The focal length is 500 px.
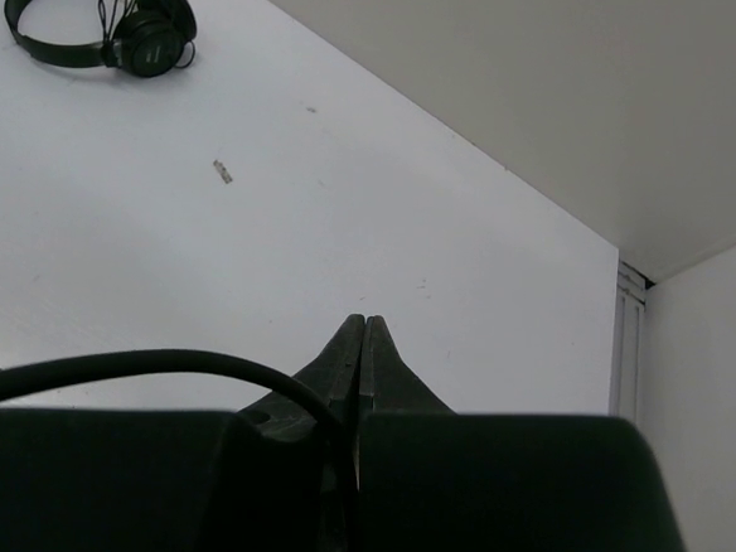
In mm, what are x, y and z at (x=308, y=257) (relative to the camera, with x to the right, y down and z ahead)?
(-64, -20, 534)

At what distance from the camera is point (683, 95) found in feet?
1.93

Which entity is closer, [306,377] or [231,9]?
[306,377]

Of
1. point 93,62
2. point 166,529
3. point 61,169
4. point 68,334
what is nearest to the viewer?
point 166,529

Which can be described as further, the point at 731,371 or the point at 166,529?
the point at 731,371

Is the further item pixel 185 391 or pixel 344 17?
pixel 344 17

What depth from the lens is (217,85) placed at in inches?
23.23

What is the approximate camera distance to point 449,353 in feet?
1.82

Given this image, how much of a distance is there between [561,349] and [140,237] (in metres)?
0.51

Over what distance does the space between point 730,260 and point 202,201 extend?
730mm

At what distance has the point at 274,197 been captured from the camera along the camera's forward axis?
0.55 metres

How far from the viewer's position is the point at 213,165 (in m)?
0.54

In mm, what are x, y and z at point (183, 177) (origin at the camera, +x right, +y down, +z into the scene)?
(-191, -102, 514)

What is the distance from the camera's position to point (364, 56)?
713 mm

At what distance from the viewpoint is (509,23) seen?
23.81 inches

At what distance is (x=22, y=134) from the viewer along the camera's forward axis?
1.520ft

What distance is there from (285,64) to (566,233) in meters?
0.48

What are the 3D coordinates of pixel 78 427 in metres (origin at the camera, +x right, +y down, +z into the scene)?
(-0.020, 0.010, 0.034)

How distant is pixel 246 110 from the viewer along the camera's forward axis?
1.941 feet

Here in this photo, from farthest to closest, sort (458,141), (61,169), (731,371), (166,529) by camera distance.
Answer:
(458,141) → (731,371) → (61,169) → (166,529)

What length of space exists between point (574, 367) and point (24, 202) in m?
0.62

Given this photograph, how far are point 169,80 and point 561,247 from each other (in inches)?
22.57

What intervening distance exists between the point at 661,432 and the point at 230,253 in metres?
0.59
